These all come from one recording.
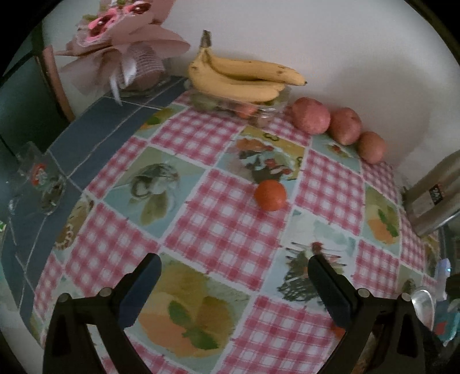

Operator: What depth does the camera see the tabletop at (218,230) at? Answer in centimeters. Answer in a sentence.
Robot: The distance from the camera to the tabletop at (218,230) is 20.4 centimeters.
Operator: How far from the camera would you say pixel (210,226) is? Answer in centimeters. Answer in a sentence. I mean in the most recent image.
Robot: Along the camera's viewing axis, pixel (210,226) is 20.5 centimeters out.
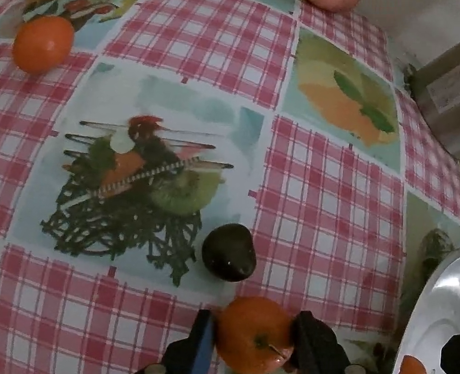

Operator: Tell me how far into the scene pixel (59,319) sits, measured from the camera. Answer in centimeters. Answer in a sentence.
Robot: The camera is separated from pixel (59,319) by 10.3 centimeters.
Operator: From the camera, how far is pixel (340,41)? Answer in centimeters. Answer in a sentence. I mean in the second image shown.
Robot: Looking through the camera, pixel (340,41) is about 24.2 centimeters away.
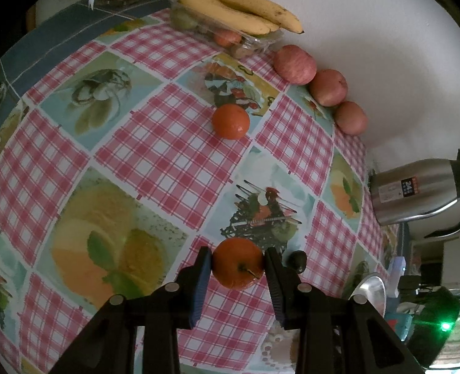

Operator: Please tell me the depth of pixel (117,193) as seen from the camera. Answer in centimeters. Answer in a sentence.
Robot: The z-distance from the camera to pixel (117,193) is 14.2 centimeters.
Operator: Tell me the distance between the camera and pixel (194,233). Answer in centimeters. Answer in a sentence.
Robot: The estimated depth of pixel (194,233) from the camera is 16.2 centimeters.
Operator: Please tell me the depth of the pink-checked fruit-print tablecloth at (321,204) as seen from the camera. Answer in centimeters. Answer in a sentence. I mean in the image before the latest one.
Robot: The pink-checked fruit-print tablecloth at (321,204) sits 16.5 centimeters from the camera.
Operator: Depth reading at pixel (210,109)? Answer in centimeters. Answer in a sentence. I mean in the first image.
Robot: The camera depth at pixel (210,109) is 29.6 centimeters.
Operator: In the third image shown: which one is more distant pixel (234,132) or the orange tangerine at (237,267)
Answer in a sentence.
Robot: Between pixel (234,132) and the orange tangerine at (237,267), the object deeper in the scene is pixel (234,132).
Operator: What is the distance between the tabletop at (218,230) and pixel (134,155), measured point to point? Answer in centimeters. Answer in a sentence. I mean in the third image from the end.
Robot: As the crow flies, the tabletop at (218,230) to pixel (134,155) is 18.2 centimeters.
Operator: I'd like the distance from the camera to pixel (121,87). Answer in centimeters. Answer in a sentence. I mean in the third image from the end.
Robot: The distance from the camera to pixel (121,87) is 22.8 centimeters.
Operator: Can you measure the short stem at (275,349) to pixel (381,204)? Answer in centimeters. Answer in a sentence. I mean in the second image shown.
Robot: A string stretched from the short stem at (275,349) to pixel (381,204) would measure 13.7 centimeters.
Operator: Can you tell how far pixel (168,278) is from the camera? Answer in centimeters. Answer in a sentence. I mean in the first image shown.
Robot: From where the picture was taken, pixel (168,278) is about 17.2 centimeters away.
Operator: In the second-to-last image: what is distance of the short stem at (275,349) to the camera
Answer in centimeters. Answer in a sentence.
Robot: The camera's distance to the short stem at (275,349) comes out to 10.0 centimeters.
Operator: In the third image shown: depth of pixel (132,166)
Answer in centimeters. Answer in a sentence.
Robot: The depth of pixel (132,166) is 15.3 centimeters.
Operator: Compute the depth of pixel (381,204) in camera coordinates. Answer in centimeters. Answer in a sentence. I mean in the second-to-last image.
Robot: The image puts pixel (381,204) at a depth of 18.5 centimeters.
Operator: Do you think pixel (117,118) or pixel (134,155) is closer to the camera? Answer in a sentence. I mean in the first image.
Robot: Between pixel (117,118) and pixel (134,155), the one that comes first in depth is pixel (134,155).
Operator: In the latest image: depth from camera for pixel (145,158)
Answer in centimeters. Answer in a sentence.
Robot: Pixel (145,158) lies at roughly 16.0 centimeters from the camera.
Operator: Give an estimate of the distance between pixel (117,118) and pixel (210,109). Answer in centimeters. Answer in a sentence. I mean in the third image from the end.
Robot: Between pixel (117,118) and pixel (210,109), the distance is 20.4 centimeters.
